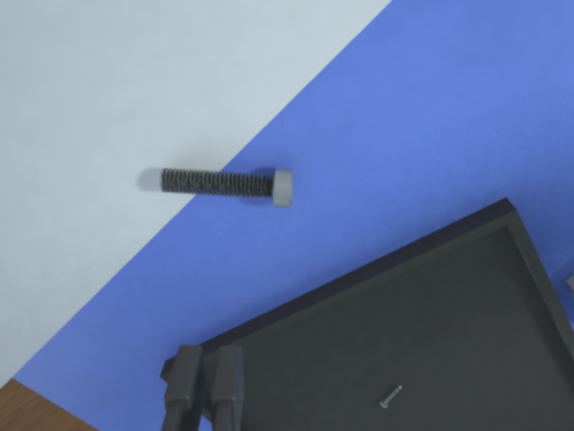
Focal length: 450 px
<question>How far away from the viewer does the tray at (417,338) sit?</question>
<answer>355 mm</answer>
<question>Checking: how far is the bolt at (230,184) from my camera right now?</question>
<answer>278 mm</answer>
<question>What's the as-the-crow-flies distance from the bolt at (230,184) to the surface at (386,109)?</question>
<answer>103 mm</answer>
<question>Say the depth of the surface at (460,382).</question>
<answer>378 mm</answer>
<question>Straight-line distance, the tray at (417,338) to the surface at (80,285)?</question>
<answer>263 mm</answer>
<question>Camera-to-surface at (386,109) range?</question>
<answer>269 mm</answer>
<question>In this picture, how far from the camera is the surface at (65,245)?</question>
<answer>327 mm</answer>
